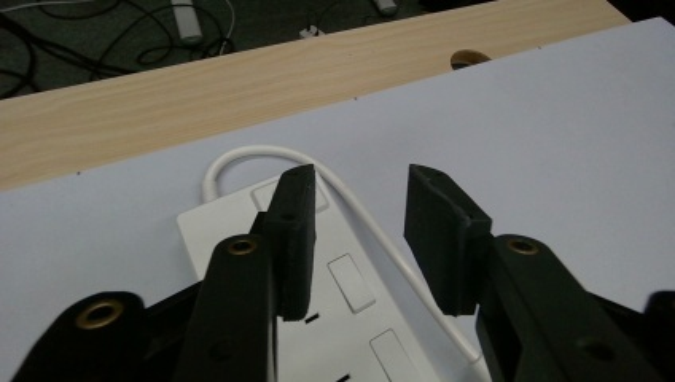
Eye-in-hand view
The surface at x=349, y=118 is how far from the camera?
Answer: About 26.7 centimetres from the camera.
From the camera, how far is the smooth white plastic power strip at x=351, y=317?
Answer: 17.5 centimetres, roughly.
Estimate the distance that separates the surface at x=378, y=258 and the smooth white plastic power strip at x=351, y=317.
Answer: The distance is about 5.1 centimetres.
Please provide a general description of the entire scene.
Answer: Two black gripper fingers extend into view above a white power strip and its white cord, which rest on a pale surface. Beyond the pale surface is a strip of light wood with a round hole at its edge. Dark cables and white objects lie on the dark floor in the background.
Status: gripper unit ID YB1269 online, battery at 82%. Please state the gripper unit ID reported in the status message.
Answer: YB1269
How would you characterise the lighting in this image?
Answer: Somewhat dim and even
